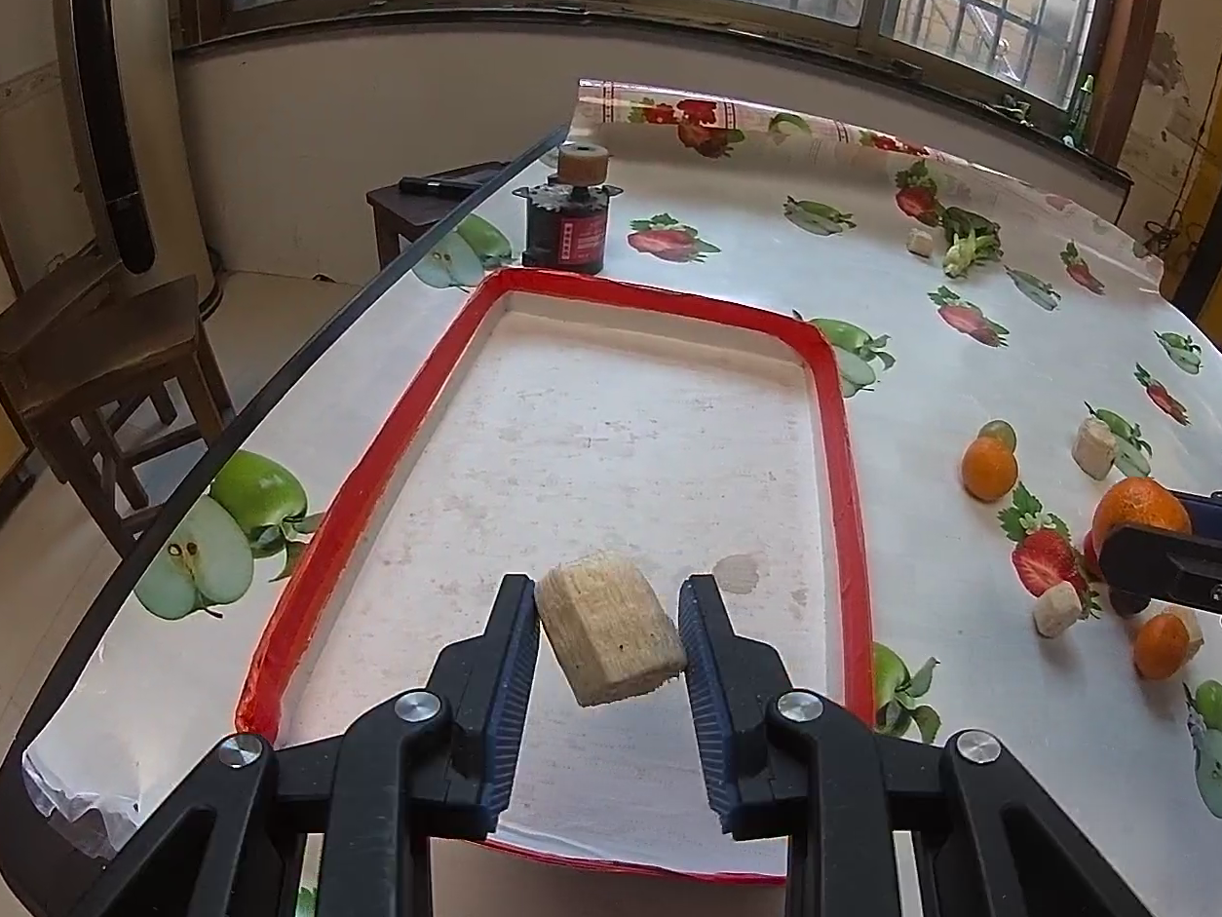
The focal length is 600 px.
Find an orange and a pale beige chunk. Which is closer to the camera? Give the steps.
Orange: pixel (990, 473), depth ≈ 27.7 cm
Pale beige chunk: pixel (612, 635), depth ≈ 10.7 cm
Depths: 10.7 < 27.7
Closer: pale beige chunk
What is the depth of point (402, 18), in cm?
119.9
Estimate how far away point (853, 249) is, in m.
0.508
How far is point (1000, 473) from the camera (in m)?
0.275
